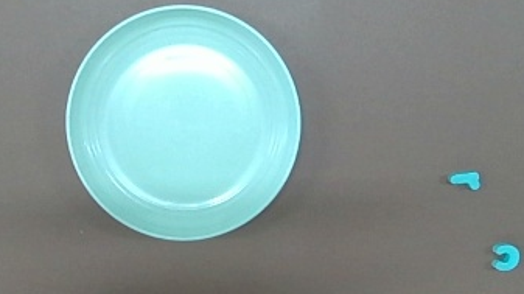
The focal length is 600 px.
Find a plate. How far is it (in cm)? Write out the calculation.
Position in the image: (184, 108)
Edges: (184, 5), (184, 240)
Span in pixels = 240 - 5 = 235 px
Physical span ~ 19.8 cm
Depth = focal length * physical span / span in pixels = 600 * 19.8 / 235 = 50.6 cm
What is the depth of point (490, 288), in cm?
55.4
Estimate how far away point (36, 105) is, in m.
0.532
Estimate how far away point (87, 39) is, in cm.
52.1
